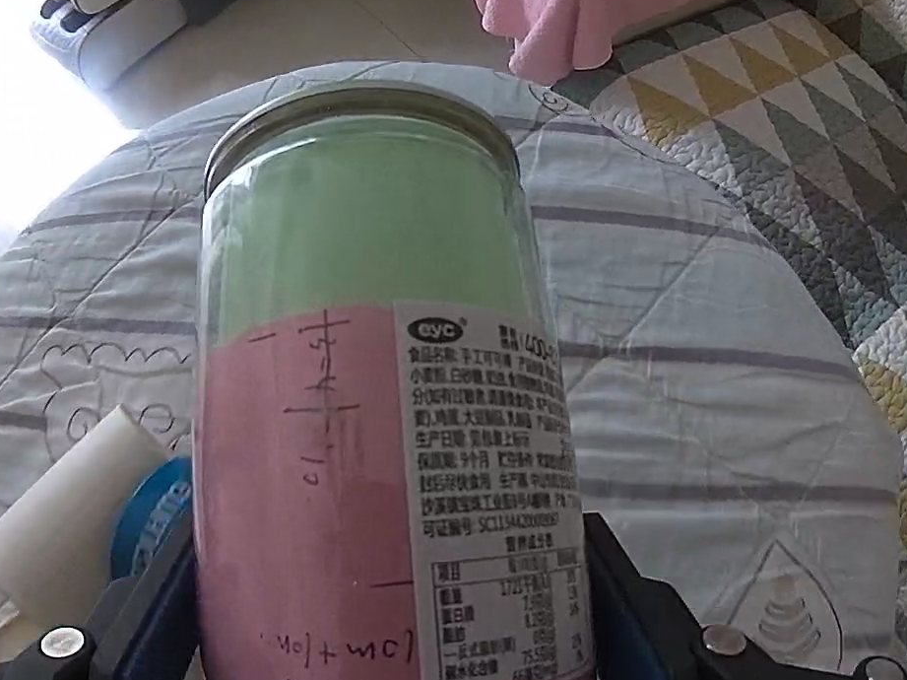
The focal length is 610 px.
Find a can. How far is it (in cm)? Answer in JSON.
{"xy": [397, 607], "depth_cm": 7.2}
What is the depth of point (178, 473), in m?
0.215
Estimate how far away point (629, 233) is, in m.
0.265
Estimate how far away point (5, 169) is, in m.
1.461
